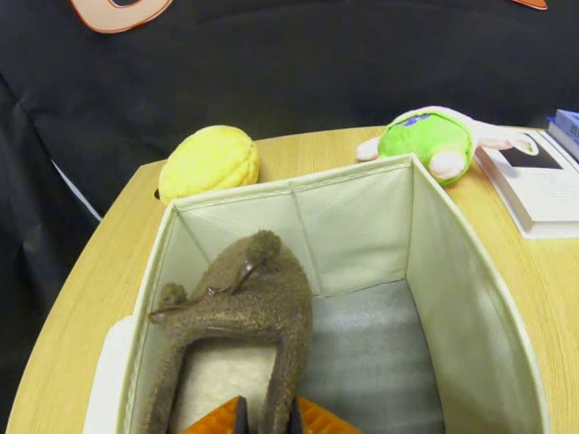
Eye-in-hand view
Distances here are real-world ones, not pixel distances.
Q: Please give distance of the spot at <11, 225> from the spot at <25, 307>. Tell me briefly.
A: Looks like 249 mm.
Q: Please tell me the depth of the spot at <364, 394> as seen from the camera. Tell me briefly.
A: I'd say 226 mm.
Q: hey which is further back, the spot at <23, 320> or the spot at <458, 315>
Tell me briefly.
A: It's the spot at <23, 320>.
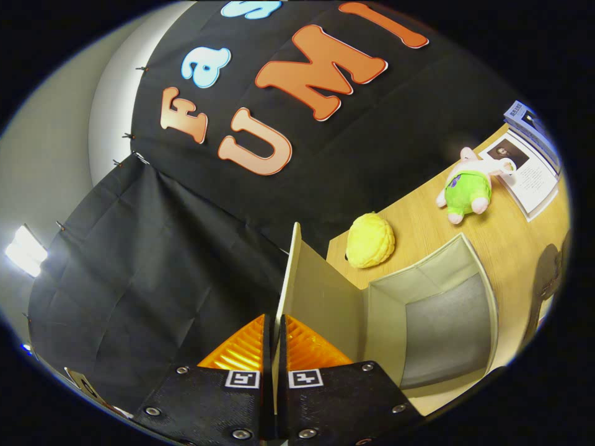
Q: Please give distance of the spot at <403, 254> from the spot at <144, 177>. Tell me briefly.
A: Looks like 1232 mm.
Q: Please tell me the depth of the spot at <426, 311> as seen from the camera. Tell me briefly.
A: I'd say 317 mm.
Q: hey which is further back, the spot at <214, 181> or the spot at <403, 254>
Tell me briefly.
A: It's the spot at <214, 181>.
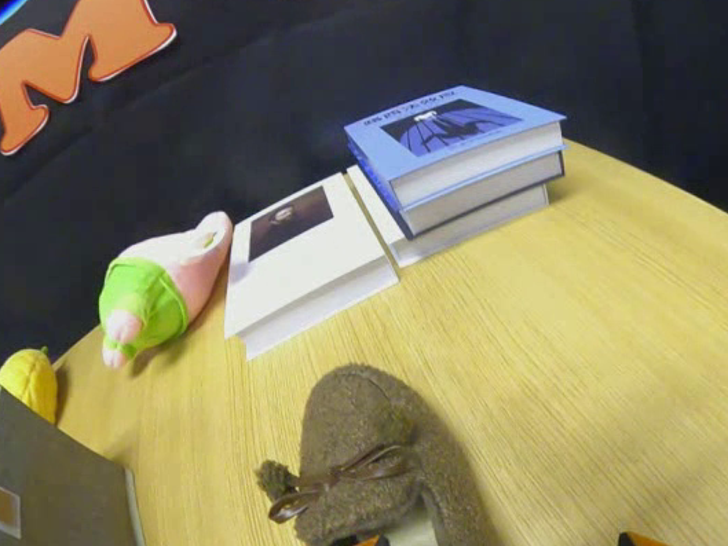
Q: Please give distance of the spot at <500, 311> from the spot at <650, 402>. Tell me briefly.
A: Looks like 132 mm.
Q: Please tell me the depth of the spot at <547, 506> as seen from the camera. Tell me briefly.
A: I'd say 177 mm.
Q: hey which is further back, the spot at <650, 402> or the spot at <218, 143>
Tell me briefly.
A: It's the spot at <218, 143>.
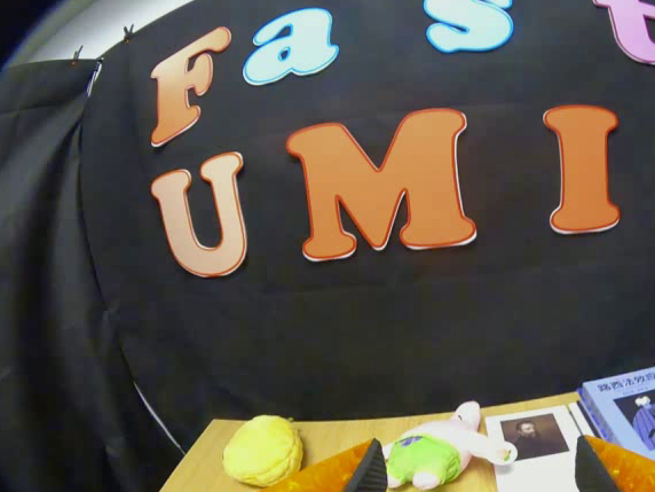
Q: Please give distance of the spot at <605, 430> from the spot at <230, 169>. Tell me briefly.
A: Looks like 928 mm.
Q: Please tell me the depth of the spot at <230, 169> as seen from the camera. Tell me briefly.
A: I'd say 842 mm.
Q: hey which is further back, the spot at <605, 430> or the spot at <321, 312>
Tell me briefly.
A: It's the spot at <321, 312>.
